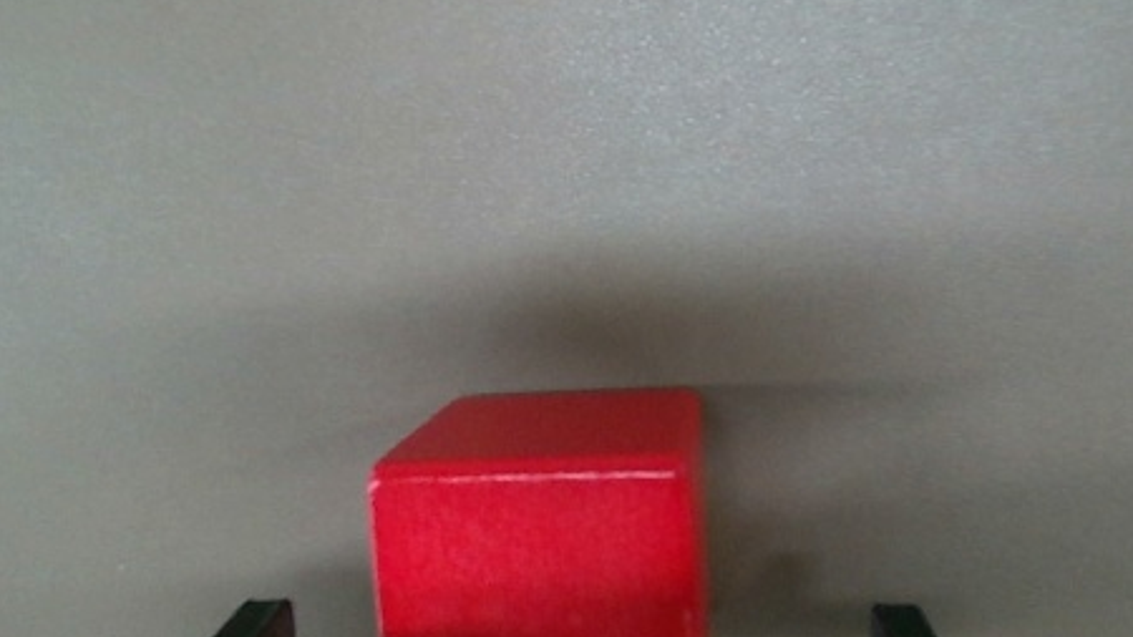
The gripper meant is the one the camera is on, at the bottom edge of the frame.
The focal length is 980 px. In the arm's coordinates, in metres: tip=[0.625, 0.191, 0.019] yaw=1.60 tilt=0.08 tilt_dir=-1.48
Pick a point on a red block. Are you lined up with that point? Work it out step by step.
Red block: pixel (542, 580)
Going straight down, the gripper lands at: (586, 626)
Gap right in the picture ≈ -0.001 m
Gap up in the picture ≈ 0.021 m
Picture right, in the arm's axes = (cos(yaw), sin(yaw)) = (cos(1.60), sin(1.60)) = (-0.029, 1.000)
Picture up, in the arm's axes = (-sin(yaw), cos(yaw)) = (-1.000, -0.029)
Move = gap right × picture right + gap up × picture up = -0.001 × (-0.029, 1.000) + 0.021 × (-1.000, -0.029) = (-0.021, -0.002) m
Goal = tip + move = (0.625, 0.191) + (-0.021, -0.002) = (0.604, 0.189) m
Length of the move = √((-0.021)² + (-0.002)²) = 0.021 m
Lined up (within 0.02 m)? 0.021 ≥ 0.02, so no
